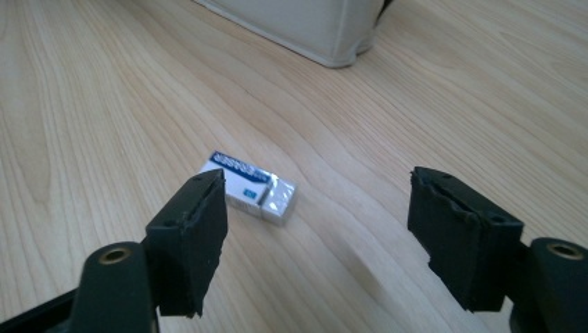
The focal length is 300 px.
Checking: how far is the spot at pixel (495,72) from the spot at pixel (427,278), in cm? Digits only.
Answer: 14.6
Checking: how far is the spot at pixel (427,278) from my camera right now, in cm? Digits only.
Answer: 12.4
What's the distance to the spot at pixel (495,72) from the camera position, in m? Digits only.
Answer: 0.191
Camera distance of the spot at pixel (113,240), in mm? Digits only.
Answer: 128
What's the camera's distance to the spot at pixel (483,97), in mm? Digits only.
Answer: 179
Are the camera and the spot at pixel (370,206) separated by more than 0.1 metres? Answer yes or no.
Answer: yes
